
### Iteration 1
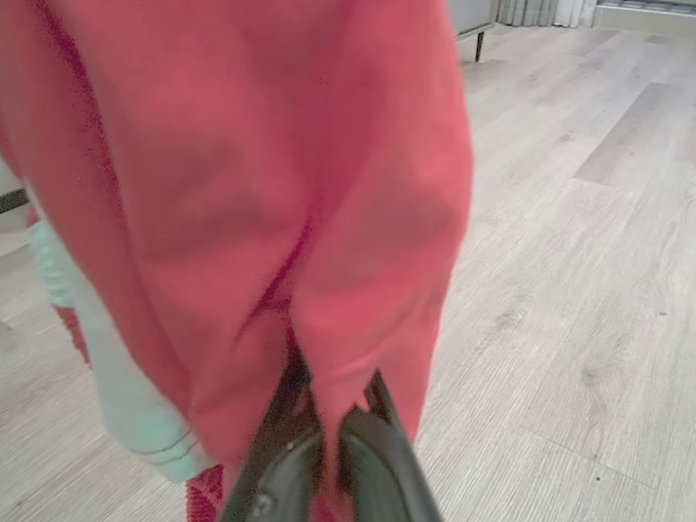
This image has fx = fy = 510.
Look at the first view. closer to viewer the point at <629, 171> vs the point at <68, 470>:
The point at <68, 470>

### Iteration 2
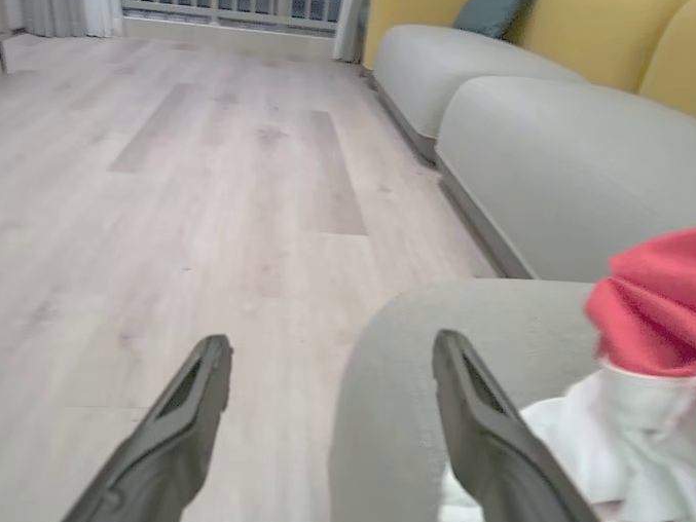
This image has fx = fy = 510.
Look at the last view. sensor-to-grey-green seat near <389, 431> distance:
0.374 meters
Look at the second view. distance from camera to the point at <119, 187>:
1.429 meters

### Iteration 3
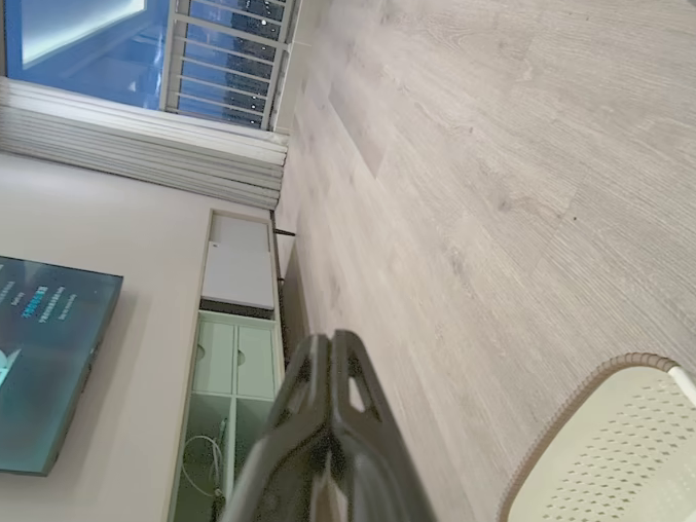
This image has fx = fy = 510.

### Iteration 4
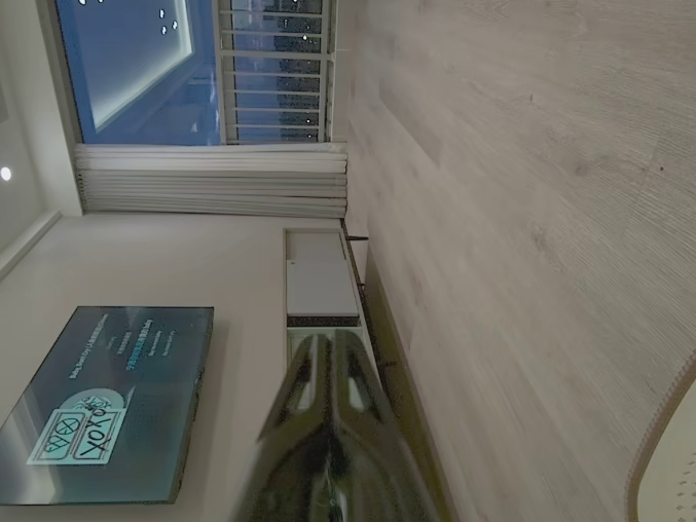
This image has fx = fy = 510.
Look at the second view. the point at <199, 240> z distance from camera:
1.220 meters
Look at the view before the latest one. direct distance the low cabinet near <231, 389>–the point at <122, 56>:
3.239 meters
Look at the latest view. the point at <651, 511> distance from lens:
0.515 meters
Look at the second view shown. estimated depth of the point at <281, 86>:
2.761 meters
